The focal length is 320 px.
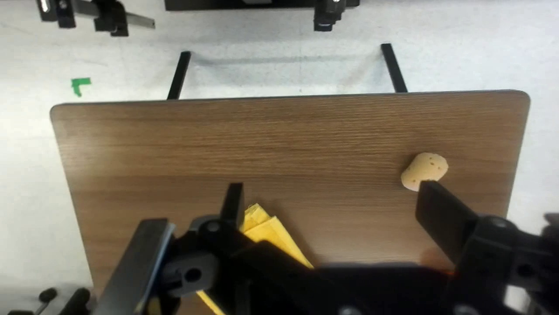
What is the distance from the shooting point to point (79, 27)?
108.9 cm

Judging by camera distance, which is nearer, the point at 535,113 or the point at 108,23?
the point at 108,23

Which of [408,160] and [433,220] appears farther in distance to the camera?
[408,160]

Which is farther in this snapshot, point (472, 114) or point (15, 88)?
point (15, 88)

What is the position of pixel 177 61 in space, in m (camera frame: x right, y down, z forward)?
(-0.357, -0.336, 1.116)

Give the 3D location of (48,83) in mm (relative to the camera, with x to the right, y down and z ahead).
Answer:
(-841, -272, 1166)

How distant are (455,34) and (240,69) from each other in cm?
71.2

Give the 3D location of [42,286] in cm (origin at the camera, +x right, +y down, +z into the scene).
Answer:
(-112.2, 60.5, 151.5)

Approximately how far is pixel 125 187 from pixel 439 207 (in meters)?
0.443

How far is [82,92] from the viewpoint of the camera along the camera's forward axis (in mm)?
1173

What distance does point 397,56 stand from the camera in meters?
1.069

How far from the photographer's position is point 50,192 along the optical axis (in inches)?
52.48

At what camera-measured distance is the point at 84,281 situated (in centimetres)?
149.7

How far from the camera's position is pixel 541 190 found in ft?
3.987

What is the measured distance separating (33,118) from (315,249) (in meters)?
1.265

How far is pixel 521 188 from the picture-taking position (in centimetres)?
121.8

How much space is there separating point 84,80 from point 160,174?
92.7cm

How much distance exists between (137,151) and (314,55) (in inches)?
30.92

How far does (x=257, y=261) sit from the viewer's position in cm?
9.1

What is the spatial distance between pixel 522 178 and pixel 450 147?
104.5 centimetres

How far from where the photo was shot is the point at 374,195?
17.76 inches

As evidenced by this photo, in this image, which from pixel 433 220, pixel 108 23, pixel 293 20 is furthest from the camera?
pixel 293 20

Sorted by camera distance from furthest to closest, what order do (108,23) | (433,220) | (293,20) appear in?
1. (293,20)
2. (108,23)
3. (433,220)
